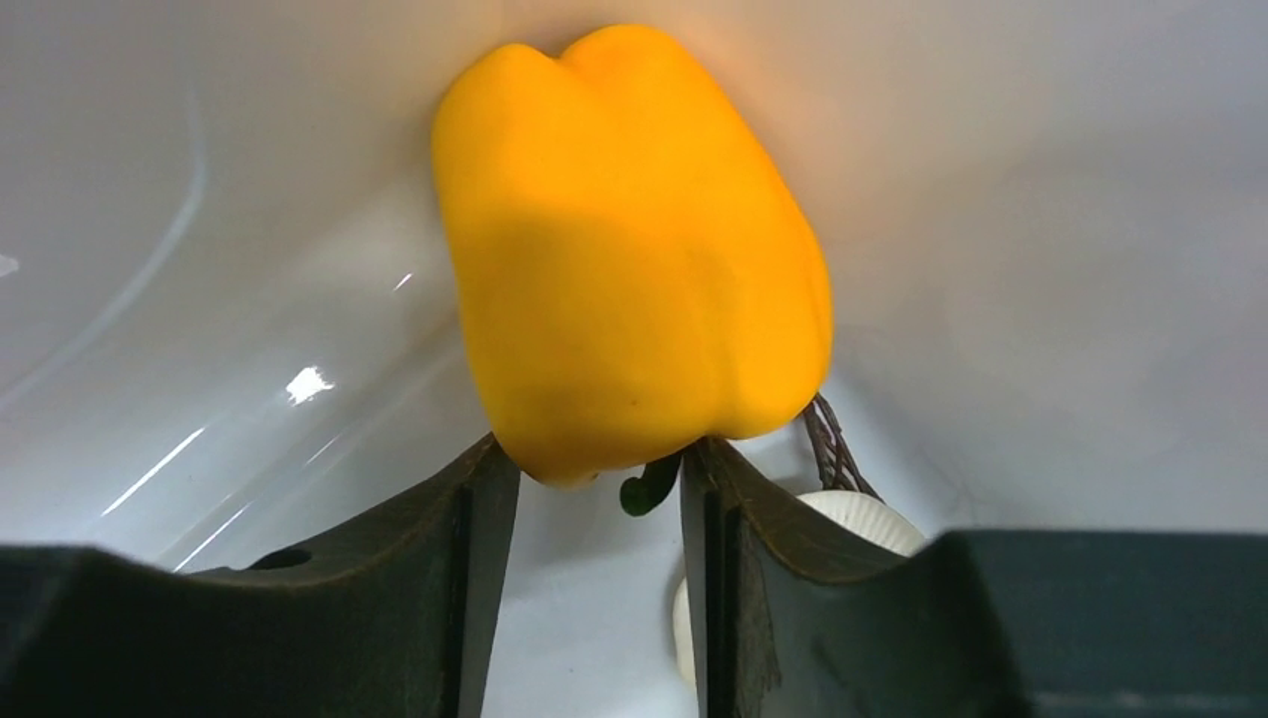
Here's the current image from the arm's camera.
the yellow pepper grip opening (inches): 3
